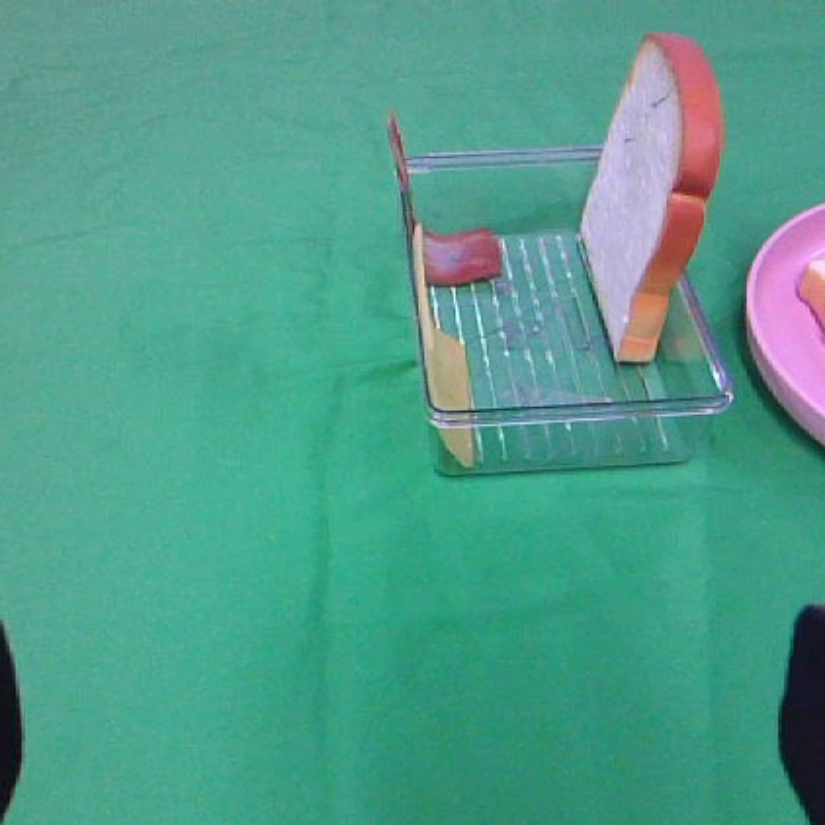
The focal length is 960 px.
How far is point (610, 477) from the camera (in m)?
0.445
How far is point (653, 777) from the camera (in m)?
0.357
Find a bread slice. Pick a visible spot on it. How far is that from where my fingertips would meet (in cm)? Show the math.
Where the fingertips would meet: at (398, 679), depth ~ 12.1 cm
Bread slice: at (644, 216), depth ~ 44.4 cm
Ahead = object depth - fingertip depth = 44.4 - 12.1 = 32.3 cm
Right of the fingertips ~ 11.3 cm
Down from the fingertips ~ -12.8 cm
Distance = sqrt(ahead**2 + right**2 + down**2) = sqrt(32.3**2 + 11.3**2 + (-12.8)**2) = 36.5 cm
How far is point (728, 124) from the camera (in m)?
0.633
